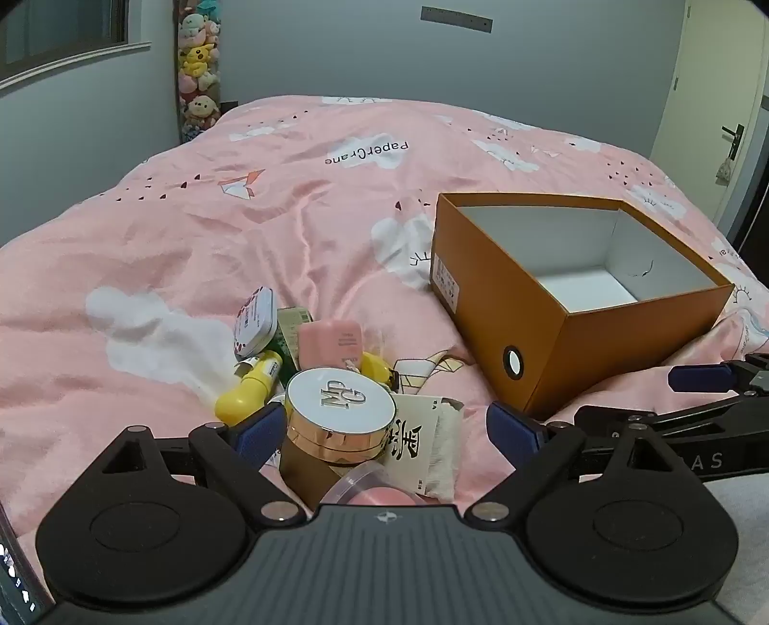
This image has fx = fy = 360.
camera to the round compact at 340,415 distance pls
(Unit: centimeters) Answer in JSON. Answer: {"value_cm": 21.9}
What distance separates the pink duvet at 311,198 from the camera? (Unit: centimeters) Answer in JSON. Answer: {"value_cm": 49.4}
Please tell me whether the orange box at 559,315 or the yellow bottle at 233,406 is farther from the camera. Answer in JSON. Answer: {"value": "yellow bottle"}
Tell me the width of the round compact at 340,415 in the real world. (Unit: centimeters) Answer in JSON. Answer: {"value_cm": 6.9}
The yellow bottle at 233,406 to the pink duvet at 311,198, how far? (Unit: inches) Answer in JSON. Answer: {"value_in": 13.7}
